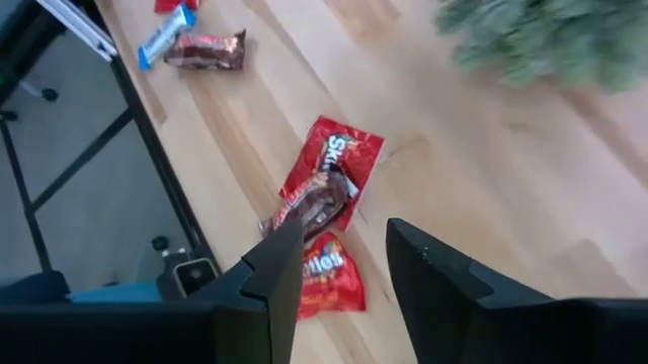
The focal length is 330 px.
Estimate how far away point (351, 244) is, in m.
0.276
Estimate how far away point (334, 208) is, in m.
0.269
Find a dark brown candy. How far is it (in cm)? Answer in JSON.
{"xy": [200, 52], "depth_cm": 32.6}
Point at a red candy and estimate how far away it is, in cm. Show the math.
Location: (334, 288)
Opposite edges: (322, 234), (331, 309)
Apparent span = sqrt((331 - 322)^2 + (309 - 234)^2) = 76 px
Real span: about 6.2 cm
Depth = focal length * real span / apparent span = 330 * 6.2 / 76 = 26.9 cm
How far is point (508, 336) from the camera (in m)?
0.049
